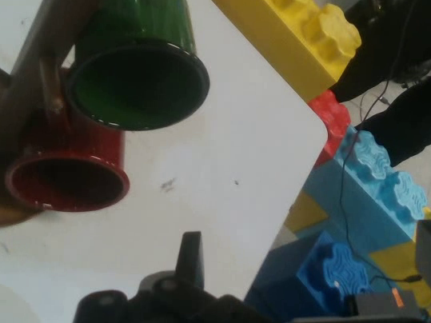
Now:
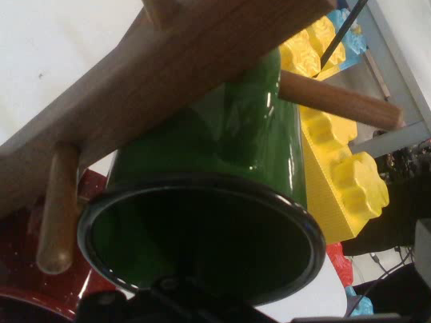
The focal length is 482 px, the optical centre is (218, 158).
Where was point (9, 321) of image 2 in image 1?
[63, 186]
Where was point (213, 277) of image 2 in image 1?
[160, 105]
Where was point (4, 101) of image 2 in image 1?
[4, 49]
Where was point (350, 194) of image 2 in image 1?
[324, 45]
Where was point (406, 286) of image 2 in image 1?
[401, 112]
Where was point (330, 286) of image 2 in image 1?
[308, 122]
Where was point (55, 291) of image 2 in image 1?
[78, 146]
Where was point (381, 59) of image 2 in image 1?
out of view
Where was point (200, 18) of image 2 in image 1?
out of view
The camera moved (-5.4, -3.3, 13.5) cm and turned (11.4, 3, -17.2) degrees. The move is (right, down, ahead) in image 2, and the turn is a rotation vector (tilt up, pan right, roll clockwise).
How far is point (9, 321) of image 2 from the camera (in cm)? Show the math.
In image 1: (63, 186)
Lens distortion: small
With the camera's turn undone = (63, 186) rotated by (-11.4, -3, 17.2) degrees = (15, 231)
Shift in y = 231 - 321 = -90 px
Pixels from centre = 231 - 158 = 73 px
Depth = (focal length * move down - pixels from centre * move ahead) / shift = (482 * (-3.3) - 73 * 13.5) / (-90) = (-1590.6 - 985.5) / (-90) = -2576.1 / (-90) = 28.6 cm
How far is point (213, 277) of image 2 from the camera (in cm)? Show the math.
In image 1: (160, 105)
Lens distortion: small
With the camera's turn undone = (160, 105) rotated by (-11.4, -3, 17.2) degrees = (139, 181)
Shift in y = 181 - 277 = -96 px
Pixels from centre = 181 - 158 = 23 px
Depth = (focal length * move down - pixels from centre * move ahead) / shift = (482 * (-3.3) - 23 * 13.5) / (-96) = (-1590.6 - 310.5) / (-96) = -1901.1 / (-96) = 19.8 cm
